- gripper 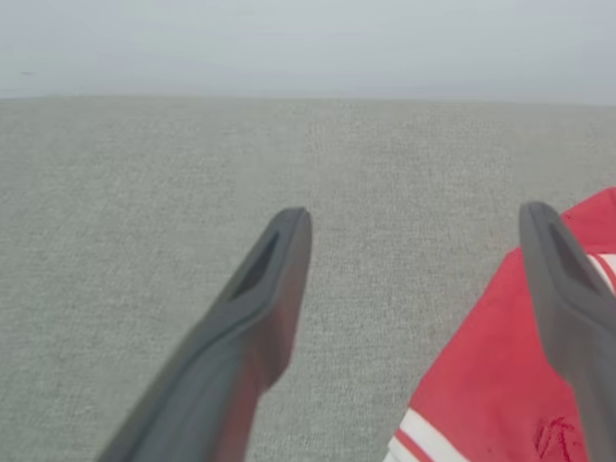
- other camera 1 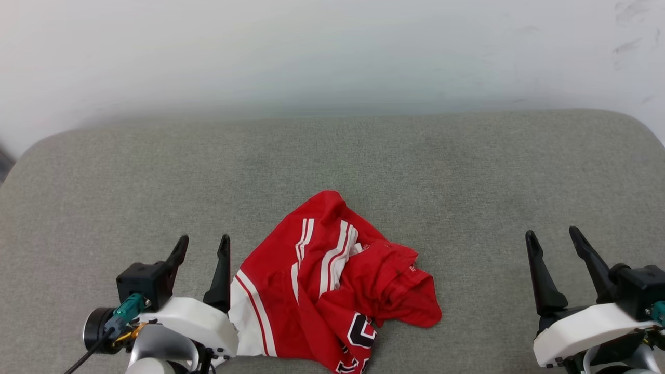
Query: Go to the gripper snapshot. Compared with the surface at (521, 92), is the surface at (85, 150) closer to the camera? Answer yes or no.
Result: Yes.
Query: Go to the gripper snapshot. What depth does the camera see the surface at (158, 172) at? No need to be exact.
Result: 39 centimetres.
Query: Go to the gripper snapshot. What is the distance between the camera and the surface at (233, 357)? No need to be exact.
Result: 8 centimetres.
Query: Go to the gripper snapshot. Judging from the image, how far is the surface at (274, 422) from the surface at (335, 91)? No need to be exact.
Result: 48 centimetres.
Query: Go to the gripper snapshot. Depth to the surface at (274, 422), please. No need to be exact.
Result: 24 centimetres.
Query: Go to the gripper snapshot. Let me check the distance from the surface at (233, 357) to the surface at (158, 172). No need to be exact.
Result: 33 centimetres.
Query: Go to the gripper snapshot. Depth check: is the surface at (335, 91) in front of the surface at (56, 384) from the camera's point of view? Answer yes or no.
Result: No.
